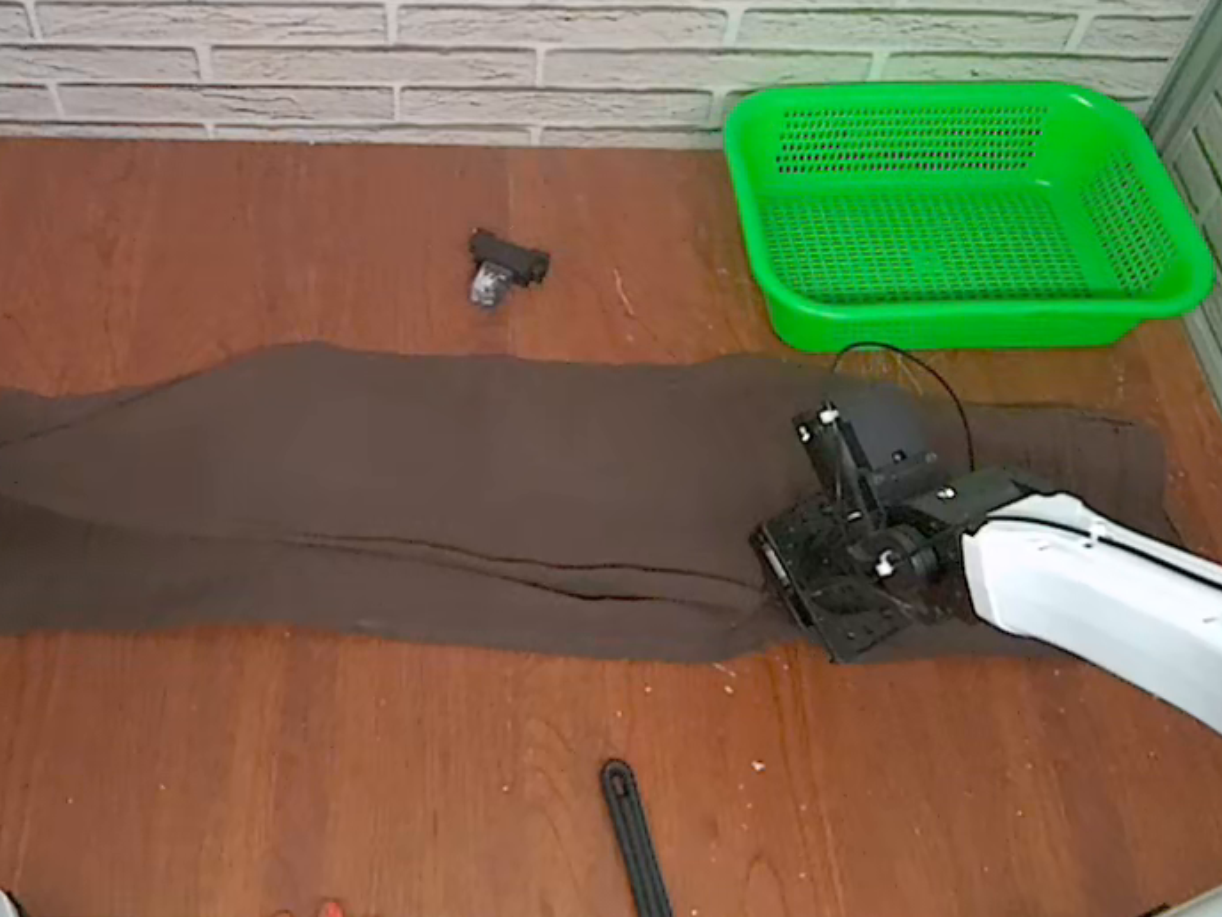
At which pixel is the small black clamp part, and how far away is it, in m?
(496, 265), 1.139 m
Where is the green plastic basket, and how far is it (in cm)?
(1020, 214), 121.9 cm
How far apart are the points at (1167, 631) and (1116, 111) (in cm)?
77.6
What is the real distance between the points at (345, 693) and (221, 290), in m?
0.392
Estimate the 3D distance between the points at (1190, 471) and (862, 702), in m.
0.363
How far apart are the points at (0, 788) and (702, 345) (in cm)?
64.0
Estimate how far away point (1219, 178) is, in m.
1.179
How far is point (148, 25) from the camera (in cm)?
116.9
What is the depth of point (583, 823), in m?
0.854
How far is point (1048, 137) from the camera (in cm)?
121.7
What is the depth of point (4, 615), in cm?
92.9
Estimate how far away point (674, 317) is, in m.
1.137
